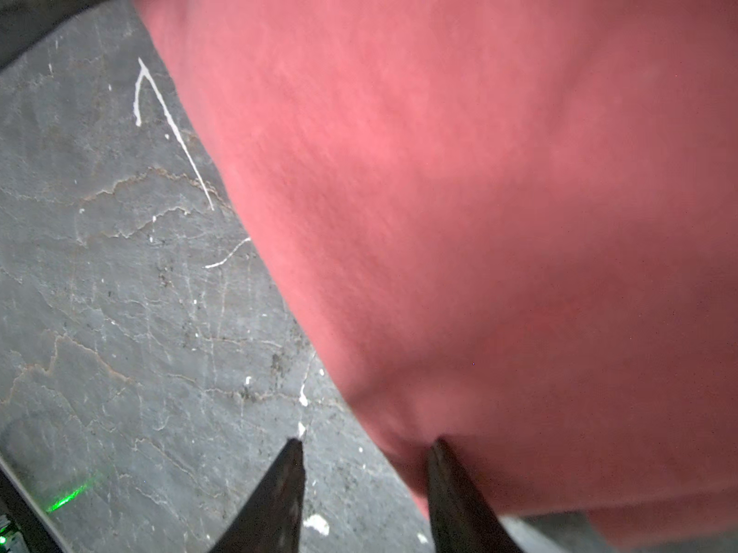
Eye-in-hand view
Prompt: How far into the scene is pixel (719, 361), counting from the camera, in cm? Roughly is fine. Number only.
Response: 6

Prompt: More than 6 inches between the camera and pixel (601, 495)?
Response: no

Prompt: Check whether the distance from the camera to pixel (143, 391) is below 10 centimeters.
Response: no

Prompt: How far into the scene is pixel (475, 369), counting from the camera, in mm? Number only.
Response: 85

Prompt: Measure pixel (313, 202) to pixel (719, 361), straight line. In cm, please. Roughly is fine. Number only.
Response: 10

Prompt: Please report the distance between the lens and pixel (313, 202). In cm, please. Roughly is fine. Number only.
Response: 9

